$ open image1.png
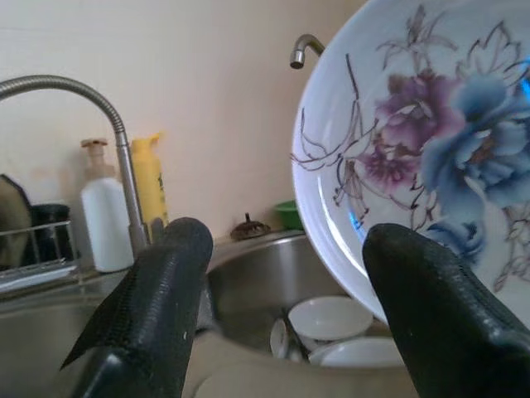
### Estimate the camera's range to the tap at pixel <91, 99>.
39.6 centimetres

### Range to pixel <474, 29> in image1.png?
17.4 centimetres

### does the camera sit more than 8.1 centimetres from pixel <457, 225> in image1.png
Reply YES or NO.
YES

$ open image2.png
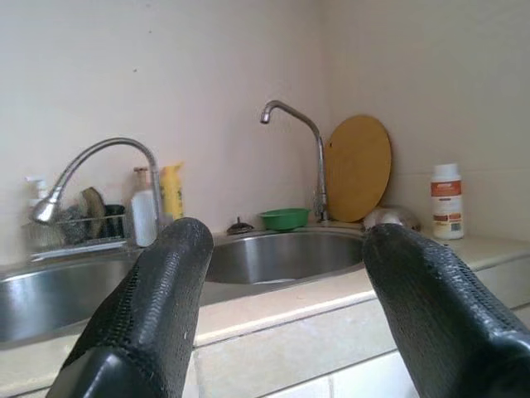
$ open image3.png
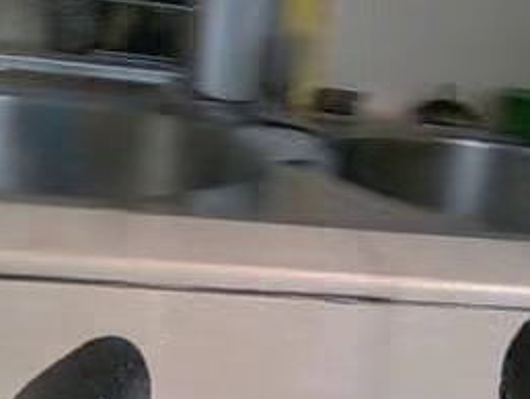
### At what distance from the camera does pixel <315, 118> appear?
84.8 centimetres

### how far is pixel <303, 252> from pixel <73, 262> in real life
10.1 centimetres

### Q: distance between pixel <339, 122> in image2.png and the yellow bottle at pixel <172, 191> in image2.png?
51.7 centimetres

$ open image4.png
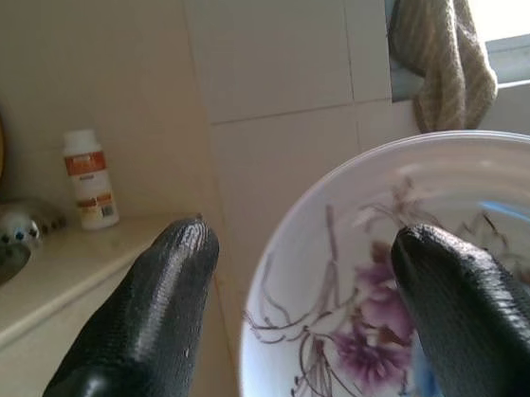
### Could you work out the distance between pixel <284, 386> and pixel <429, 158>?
12.6 centimetres

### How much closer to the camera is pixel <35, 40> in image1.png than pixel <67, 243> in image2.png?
28.9 centimetres

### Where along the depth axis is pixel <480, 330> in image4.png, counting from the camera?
6.3 centimetres

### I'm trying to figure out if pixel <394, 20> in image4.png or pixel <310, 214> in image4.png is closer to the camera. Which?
pixel <310, 214> in image4.png

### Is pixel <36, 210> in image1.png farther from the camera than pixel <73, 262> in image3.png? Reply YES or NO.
YES

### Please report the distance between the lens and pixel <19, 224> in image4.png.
60.0 centimetres

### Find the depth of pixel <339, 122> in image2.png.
99.0 centimetres

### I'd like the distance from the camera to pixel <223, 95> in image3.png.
85.2 centimetres

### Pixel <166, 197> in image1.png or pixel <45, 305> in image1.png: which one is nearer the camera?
pixel <45, 305> in image1.png

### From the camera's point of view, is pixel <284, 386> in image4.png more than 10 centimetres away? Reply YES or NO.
YES

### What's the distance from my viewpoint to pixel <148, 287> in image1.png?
6.5 centimetres

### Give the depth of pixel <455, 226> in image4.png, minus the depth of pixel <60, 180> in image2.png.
-42.9 centimetres

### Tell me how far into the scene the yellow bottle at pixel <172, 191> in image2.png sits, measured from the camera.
84.3 centimetres

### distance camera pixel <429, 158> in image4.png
17.8 centimetres

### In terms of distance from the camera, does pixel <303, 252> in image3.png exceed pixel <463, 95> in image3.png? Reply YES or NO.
NO

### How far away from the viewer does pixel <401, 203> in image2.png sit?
79.6 centimetres

